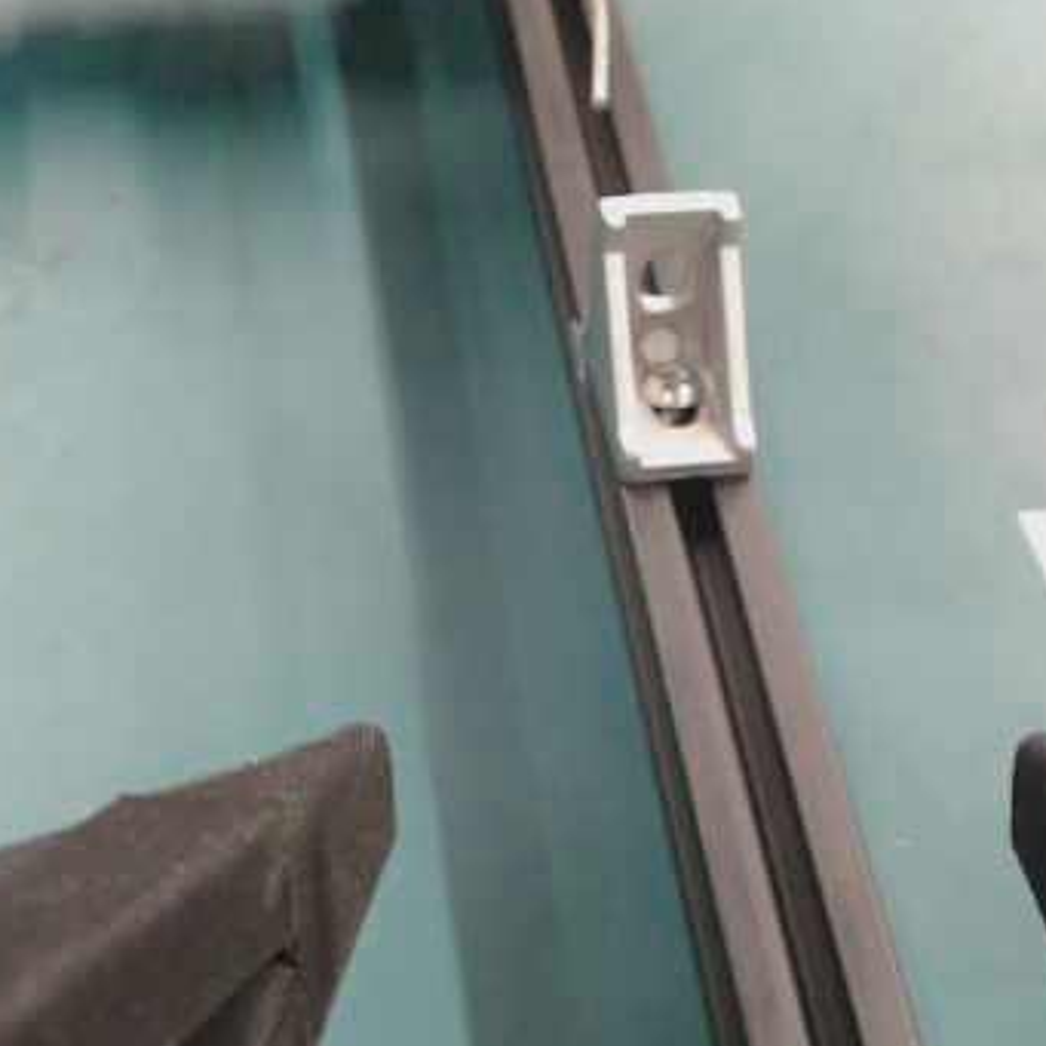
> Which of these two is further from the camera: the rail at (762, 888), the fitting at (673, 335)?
fitting
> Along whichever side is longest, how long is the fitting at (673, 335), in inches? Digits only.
1.5
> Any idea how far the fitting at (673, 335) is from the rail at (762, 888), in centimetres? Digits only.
8.9
